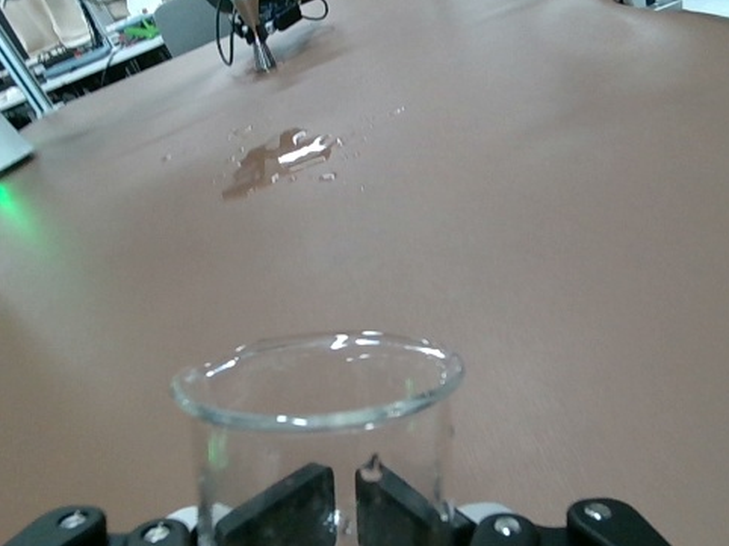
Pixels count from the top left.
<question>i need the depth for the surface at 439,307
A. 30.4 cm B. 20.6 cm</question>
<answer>A</answer>
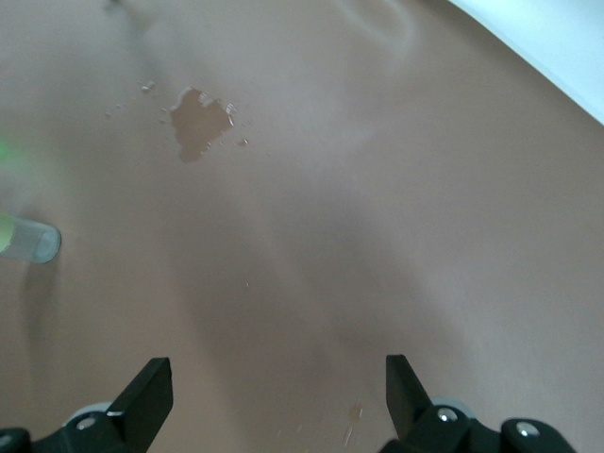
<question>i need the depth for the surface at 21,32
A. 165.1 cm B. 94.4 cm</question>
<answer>B</answer>
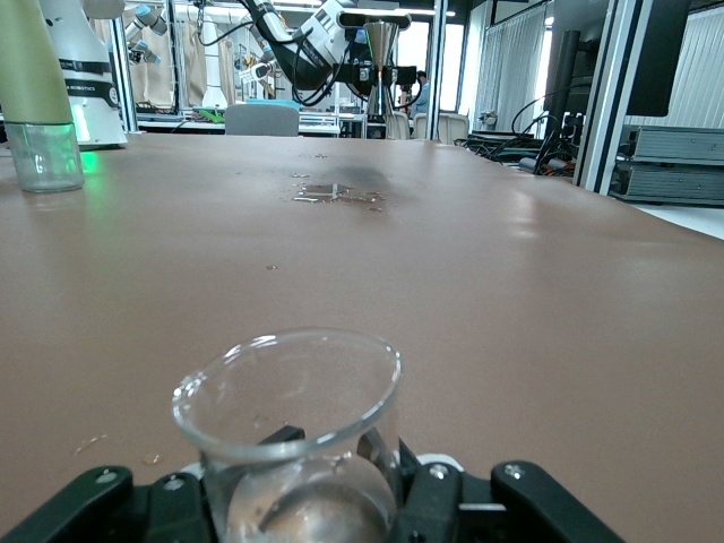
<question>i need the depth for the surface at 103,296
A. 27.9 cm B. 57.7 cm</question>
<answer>A</answer>
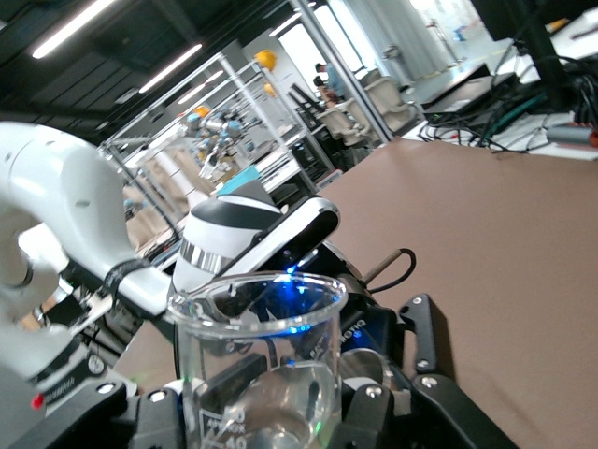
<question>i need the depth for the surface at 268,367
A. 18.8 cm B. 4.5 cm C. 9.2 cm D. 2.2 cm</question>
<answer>C</answer>
